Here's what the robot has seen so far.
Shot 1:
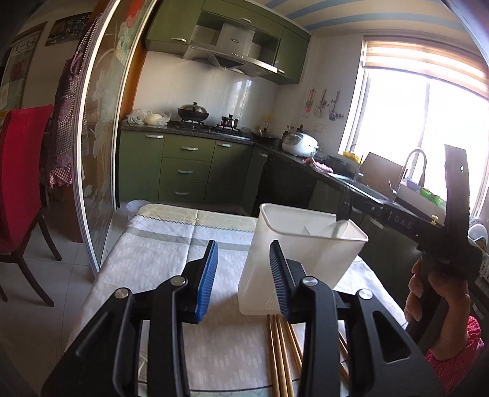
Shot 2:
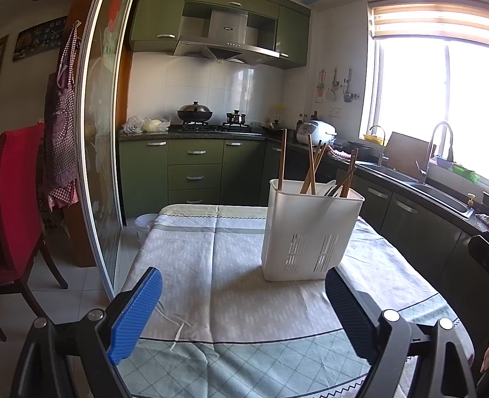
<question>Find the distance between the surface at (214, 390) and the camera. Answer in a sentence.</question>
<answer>The depth of the surface at (214, 390) is 0.5 ft.</answer>
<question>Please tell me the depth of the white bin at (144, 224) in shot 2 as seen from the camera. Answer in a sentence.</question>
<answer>The white bin at (144, 224) in shot 2 is at a depth of 4.9 ft.</answer>
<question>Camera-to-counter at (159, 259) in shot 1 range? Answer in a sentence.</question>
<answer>The camera sees the counter at (159, 259) in shot 1 at a depth of 1.0 ft.</answer>
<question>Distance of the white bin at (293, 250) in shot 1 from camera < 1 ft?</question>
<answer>Yes</answer>
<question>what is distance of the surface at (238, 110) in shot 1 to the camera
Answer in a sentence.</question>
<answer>Measured from the camera, the surface at (238, 110) in shot 1 is 7.0 ft away.</answer>
